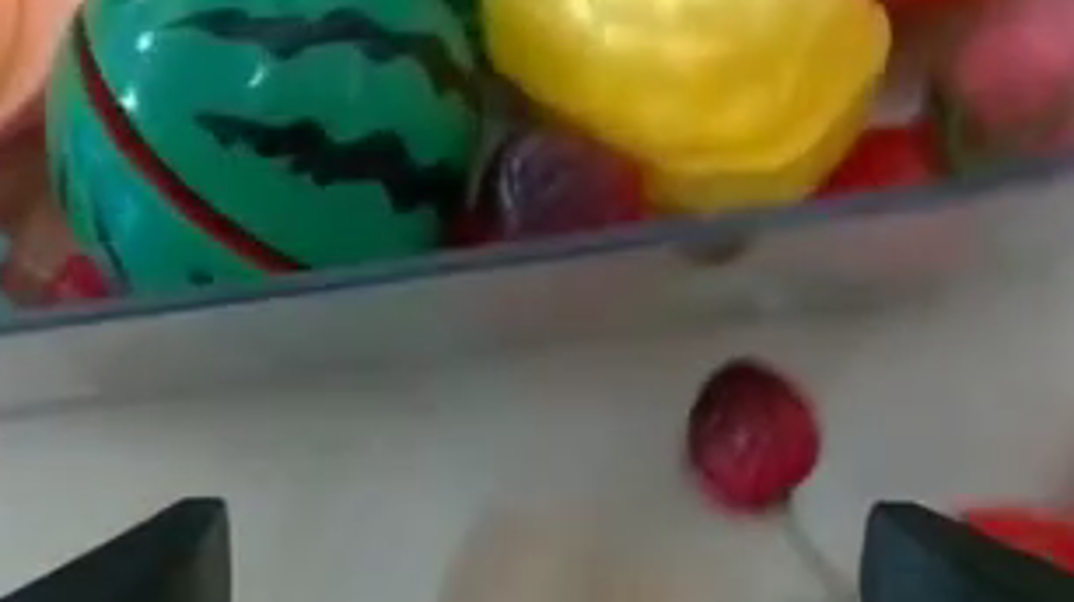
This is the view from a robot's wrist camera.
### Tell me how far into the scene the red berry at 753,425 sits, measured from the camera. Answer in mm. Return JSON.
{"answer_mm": 171}

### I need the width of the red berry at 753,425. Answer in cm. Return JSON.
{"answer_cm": 2.0}

